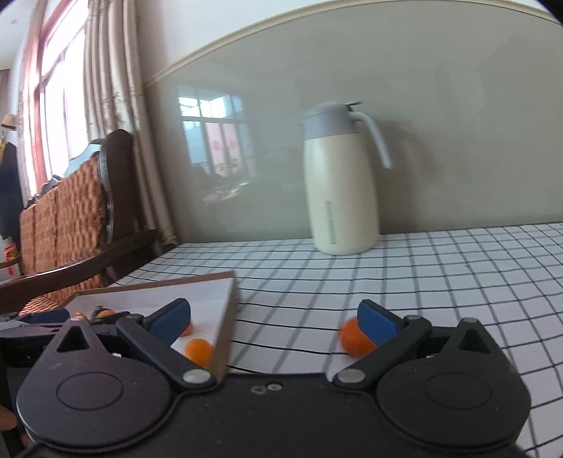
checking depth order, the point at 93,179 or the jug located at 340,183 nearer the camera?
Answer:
the jug located at 340,183
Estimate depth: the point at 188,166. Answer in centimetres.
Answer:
about 72.5cm
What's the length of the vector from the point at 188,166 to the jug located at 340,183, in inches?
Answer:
about 19.0in
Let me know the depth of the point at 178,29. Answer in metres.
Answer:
about 0.610m
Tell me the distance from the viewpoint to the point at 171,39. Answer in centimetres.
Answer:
about 63.2cm
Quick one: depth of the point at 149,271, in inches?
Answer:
about 22.8in
